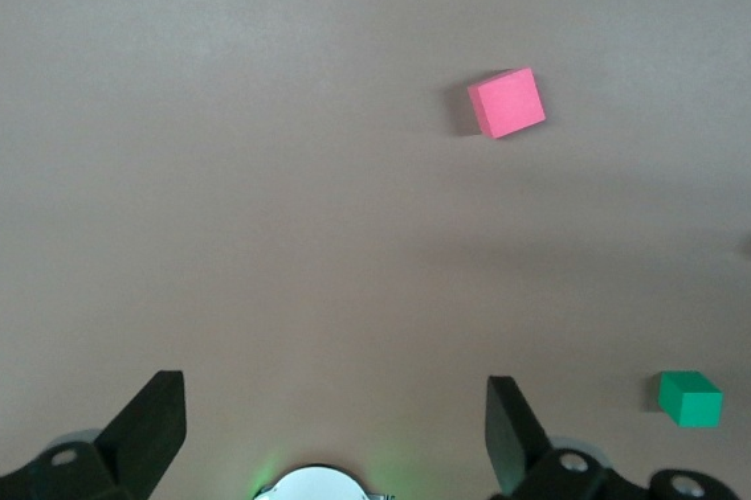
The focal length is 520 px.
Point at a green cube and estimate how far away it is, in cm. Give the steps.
Pixel: (689, 397)
Edges: (690, 372), (690, 426)
Size in the image = 426 - 372 = 54 px
True size ≈ 6.8 cm
Depth = focal length * true size / size in the image = 520 * 6.8 / 54 = 65.5 cm
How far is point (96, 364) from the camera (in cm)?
69.4
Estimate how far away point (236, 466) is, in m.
0.727
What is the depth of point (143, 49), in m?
0.598
